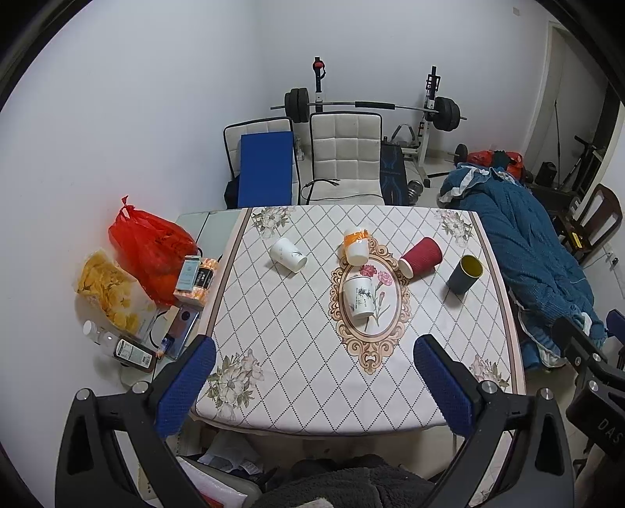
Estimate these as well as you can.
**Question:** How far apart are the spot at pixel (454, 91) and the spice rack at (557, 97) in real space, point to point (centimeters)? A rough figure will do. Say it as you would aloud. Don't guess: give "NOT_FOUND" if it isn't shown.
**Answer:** NOT_FOUND

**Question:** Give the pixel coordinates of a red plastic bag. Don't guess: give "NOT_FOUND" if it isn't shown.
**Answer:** (152, 250)

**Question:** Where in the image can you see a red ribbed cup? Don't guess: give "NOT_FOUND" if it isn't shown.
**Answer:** (421, 256)

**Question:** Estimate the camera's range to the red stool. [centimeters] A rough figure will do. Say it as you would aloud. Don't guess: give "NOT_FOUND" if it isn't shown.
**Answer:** NOT_FOUND

